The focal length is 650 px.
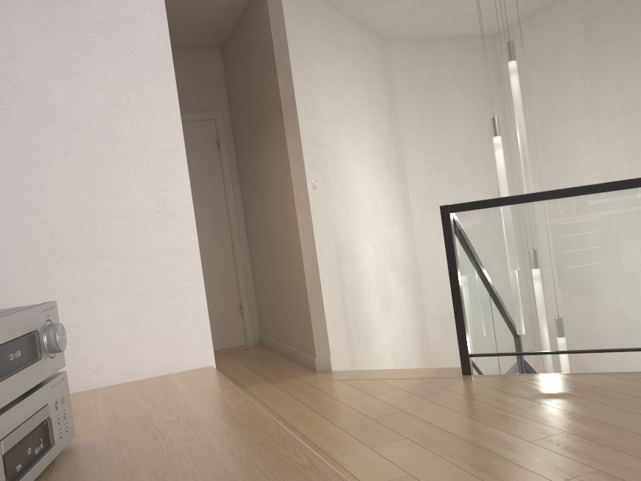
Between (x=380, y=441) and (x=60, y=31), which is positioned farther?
(x=380, y=441)

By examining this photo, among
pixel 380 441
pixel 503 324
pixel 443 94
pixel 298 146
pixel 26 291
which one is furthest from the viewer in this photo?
pixel 443 94

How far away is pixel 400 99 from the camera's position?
6.45 meters

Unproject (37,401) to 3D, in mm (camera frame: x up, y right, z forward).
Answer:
(-170, -299, 682)

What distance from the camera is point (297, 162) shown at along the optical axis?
174 inches

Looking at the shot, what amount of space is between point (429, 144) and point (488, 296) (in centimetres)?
304

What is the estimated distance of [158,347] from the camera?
114 centimetres

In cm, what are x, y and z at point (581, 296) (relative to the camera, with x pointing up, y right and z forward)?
(-30, 141, 357)

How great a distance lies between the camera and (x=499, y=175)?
4740 mm

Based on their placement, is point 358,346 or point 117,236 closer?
point 117,236

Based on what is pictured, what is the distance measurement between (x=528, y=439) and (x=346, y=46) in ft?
12.0

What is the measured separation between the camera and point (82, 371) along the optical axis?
1.09 metres

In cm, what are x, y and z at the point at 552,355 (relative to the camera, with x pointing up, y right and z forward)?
(-116, 234, 666)

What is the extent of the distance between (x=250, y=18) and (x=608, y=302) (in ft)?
10.3

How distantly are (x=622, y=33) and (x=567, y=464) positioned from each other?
4.12m

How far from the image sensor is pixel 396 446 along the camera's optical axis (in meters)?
2.81

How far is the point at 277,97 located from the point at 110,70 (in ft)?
11.3

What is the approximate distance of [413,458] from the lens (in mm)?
2638

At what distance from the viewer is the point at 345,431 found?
3098 millimetres

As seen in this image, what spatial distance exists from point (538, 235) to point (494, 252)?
0.83ft

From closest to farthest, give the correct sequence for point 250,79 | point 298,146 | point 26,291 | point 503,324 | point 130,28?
point 26,291 < point 130,28 < point 503,324 < point 298,146 < point 250,79

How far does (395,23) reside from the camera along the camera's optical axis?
19.4 feet
